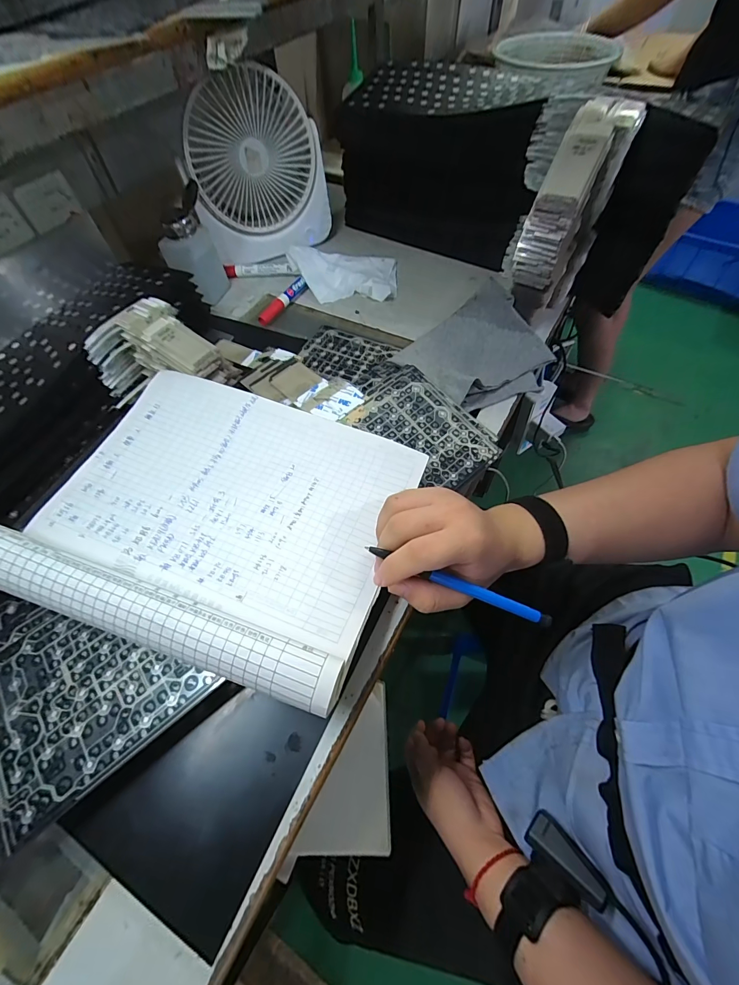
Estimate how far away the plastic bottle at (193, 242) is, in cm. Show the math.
Edges: (183, 189), (220, 299)
Physical size across the line of sight ≈ 15.6 cm
Apparent size = √((220 − 183)² + (299 − 189)²) = 116 px
Focal length ≈ 370 px
Depth = focal length × physical size ÷ apparent size = 370 × 15.6 ÷ 116 = 49.8 cm
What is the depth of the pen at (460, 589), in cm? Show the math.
Edges: (367, 547), (550, 623)
Physical size across the line of sight ≈ 13.9 cm
Apparent size = √((550 − 367)² + (623 − 547)²) = 198 px
Depth = focal length × physical size ÷ apparent size = 370 × 13.9 ÷ 198 = 26.0 cm
